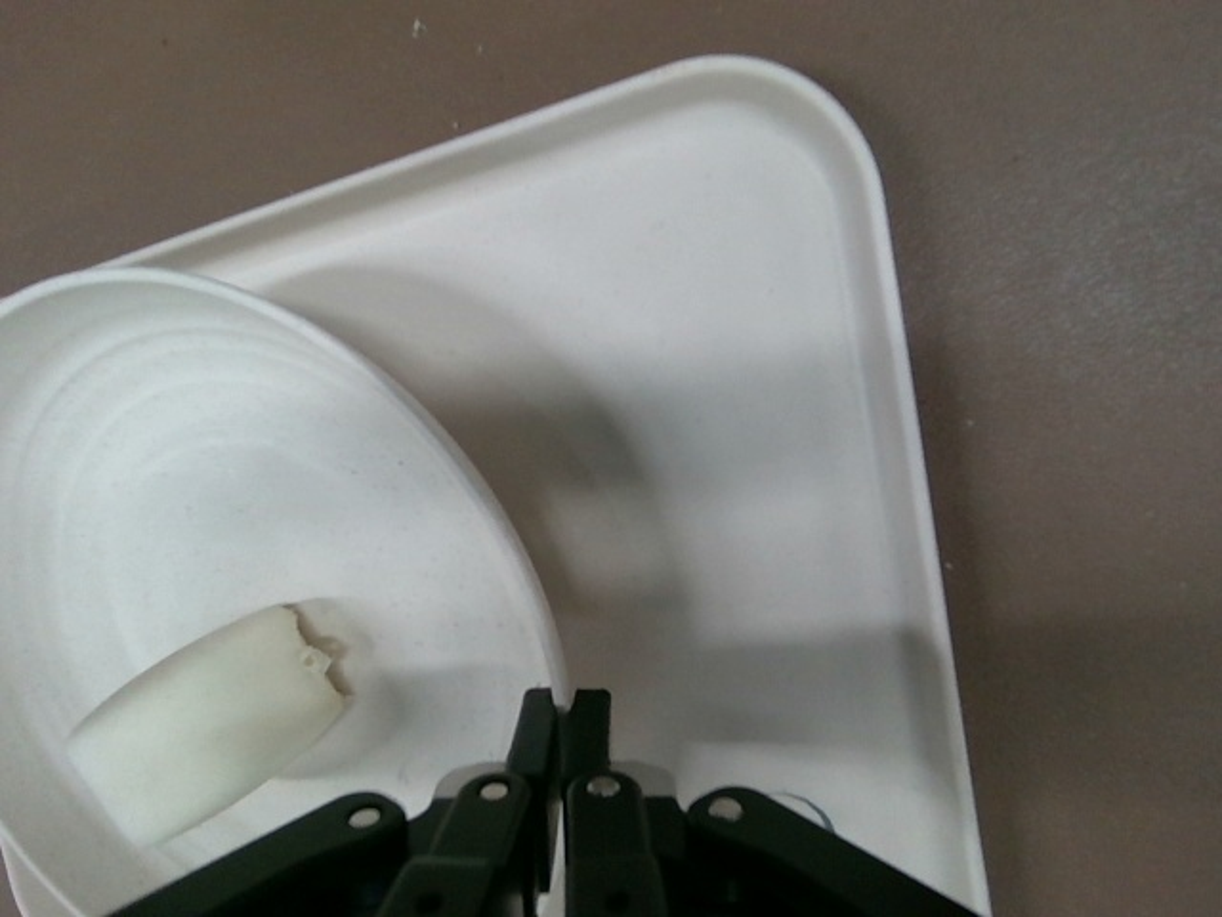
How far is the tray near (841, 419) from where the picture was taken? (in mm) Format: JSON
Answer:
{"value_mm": 154}
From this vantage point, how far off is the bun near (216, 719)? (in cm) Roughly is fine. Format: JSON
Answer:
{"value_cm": 16}
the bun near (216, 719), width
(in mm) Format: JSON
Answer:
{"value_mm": 36}
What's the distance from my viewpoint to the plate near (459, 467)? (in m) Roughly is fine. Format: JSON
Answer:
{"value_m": 0.15}
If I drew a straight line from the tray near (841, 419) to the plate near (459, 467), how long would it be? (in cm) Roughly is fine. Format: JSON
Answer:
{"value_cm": 8}
